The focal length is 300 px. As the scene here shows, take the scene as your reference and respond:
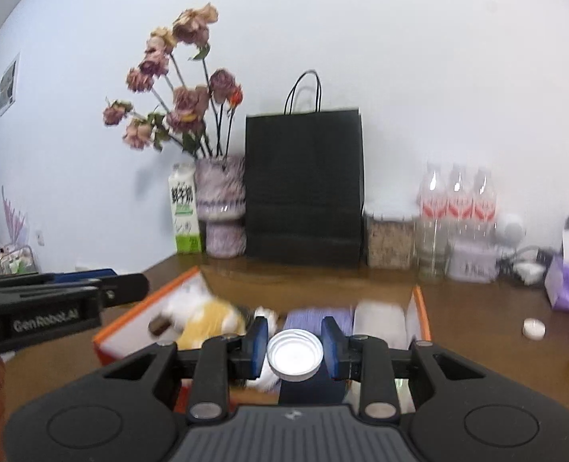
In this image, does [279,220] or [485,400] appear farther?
[279,220]

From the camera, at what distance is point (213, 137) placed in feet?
2.177

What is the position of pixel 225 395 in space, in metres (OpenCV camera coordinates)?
(-0.014, 0.038, 0.061)

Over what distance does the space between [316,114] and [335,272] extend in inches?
12.72

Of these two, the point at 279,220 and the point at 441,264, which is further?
the point at 279,220

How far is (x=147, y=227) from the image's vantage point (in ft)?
3.015

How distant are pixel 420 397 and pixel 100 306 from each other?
0.129 meters

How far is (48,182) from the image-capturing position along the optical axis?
1.091m

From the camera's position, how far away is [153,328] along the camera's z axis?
1.103 ft

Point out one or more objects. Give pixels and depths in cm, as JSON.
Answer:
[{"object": "brown desk", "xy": [474, 324], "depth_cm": 36.3}]

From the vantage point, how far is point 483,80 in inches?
19.91

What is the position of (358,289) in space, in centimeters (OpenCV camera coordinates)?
(9.8, 7.7, 37.9)

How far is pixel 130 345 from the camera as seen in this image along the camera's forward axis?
29.4 cm

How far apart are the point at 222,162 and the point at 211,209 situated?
11.1cm

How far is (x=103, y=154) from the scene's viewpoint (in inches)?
36.13

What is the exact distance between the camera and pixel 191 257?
2.364 feet

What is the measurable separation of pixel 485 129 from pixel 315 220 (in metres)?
0.454

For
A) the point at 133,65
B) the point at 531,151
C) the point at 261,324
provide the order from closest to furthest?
the point at 261,324 → the point at 531,151 → the point at 133,65
